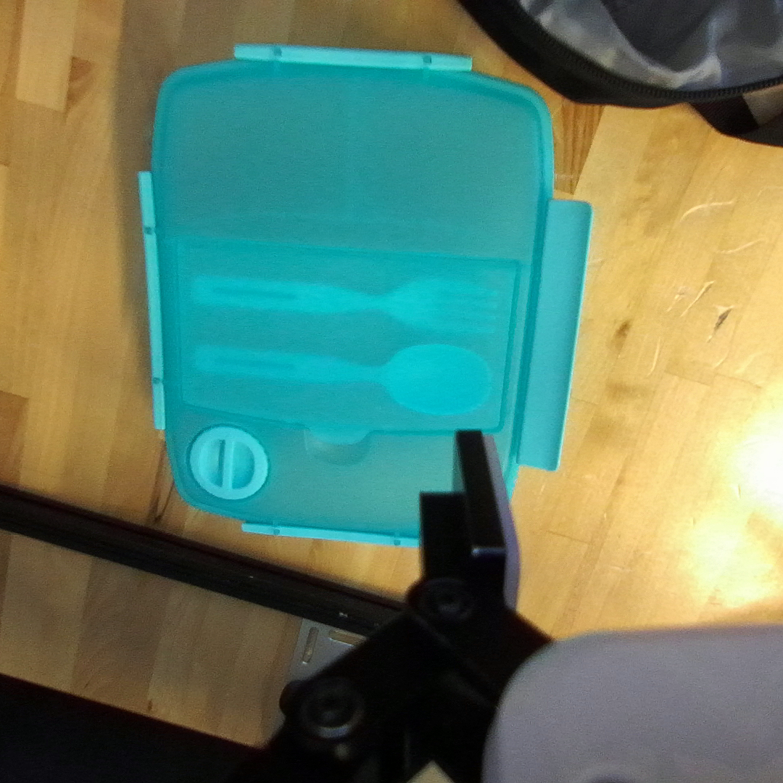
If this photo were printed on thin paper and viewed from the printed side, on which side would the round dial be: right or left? left
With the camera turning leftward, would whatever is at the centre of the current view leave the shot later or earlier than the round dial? earlier
